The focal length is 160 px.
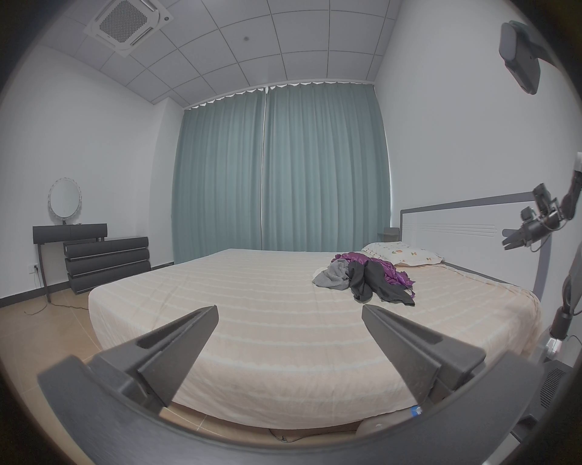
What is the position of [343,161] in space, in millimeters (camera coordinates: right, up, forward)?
(683, 918, 1860)

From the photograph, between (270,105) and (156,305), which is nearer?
(156,305)

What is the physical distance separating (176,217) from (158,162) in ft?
3.05

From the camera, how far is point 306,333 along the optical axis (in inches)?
15.19

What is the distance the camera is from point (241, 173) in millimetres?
2049

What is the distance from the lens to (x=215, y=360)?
0.892 feet

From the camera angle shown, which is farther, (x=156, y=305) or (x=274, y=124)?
(x=274, y=124)

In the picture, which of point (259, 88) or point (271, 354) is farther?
point (259, 88)

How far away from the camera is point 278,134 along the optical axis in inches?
76.58

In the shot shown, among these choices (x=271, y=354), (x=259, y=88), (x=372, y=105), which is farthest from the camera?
(x=259, y=88)

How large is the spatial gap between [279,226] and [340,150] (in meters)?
1.27

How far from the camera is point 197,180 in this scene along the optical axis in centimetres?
215.7

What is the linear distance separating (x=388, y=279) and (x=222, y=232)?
2.08m

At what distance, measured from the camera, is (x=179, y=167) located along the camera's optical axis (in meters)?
2.20

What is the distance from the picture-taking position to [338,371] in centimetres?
25.3

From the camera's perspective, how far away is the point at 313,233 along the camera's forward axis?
196.9 centimetres

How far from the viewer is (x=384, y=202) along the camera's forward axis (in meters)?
1.84

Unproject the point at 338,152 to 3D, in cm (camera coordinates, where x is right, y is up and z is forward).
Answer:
(61.8, 104.5, 185.9)

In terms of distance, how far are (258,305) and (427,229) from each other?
1394 mm

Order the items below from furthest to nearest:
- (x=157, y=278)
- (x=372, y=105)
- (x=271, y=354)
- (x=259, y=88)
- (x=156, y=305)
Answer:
(x=259, y=88)
(x=372, y=105)
(x=157, y=278)
(x=156, y=305)
(x=271, y=354)

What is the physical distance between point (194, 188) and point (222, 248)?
3.480ft

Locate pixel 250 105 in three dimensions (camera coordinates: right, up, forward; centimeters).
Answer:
(-61.0, 195.7, 197.2)

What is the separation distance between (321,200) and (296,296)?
1.52 metres
